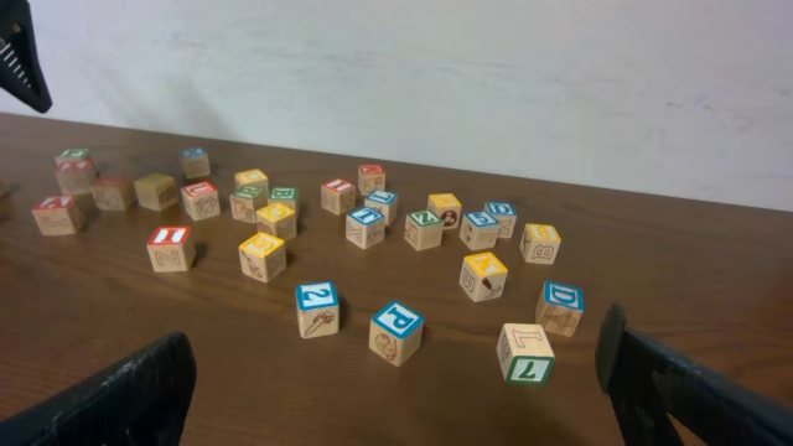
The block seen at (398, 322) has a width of 4.2 cm.
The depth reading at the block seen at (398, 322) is 29.3 cm.
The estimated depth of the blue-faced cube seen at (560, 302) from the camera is 32.6 cm.
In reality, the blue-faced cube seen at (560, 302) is 3.4 cm wide.
